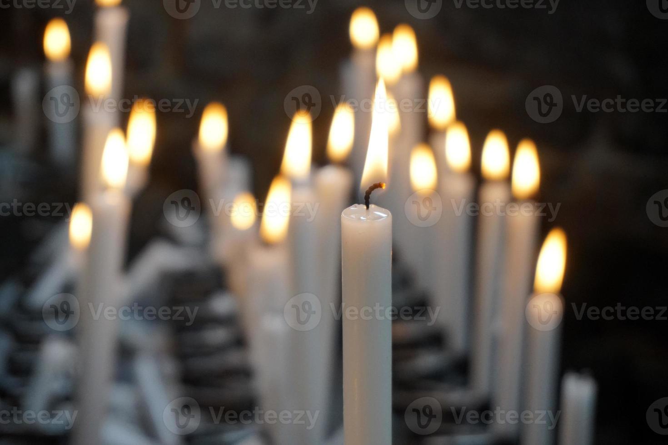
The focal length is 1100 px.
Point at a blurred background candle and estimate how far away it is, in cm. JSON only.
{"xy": [490, 256], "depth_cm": 70.8}
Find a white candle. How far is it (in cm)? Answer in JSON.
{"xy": [517, 281], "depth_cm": 65.1}
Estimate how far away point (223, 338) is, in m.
0.71
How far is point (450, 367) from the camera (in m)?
0.70
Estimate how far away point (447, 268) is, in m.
0.72
